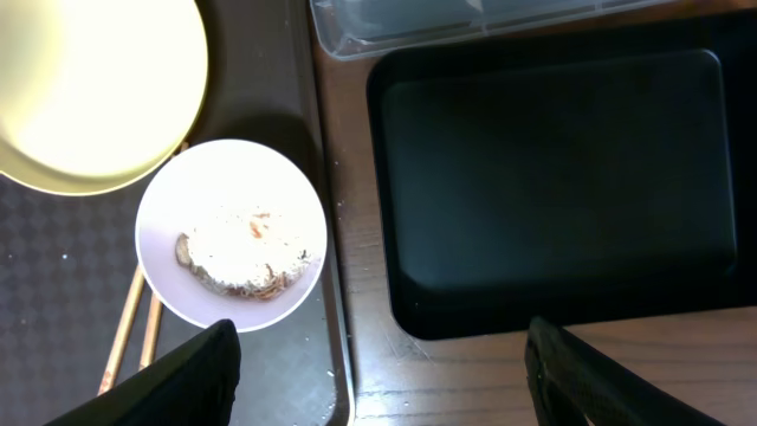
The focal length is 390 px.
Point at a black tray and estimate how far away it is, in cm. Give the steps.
Position in the image: (555, 189)
Endpoints: (560, 37), (591, 321)
Apparent size = √((591 - 560)² + (321 - 37)²) = 286 px
Actual size ≈ 20.3 cm
Distance = focal length · actual size / apparent size = 390 · 20.3 / 286 = 27.7 cm
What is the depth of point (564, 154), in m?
0.281
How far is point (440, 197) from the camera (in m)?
0.283
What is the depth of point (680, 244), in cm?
28.3
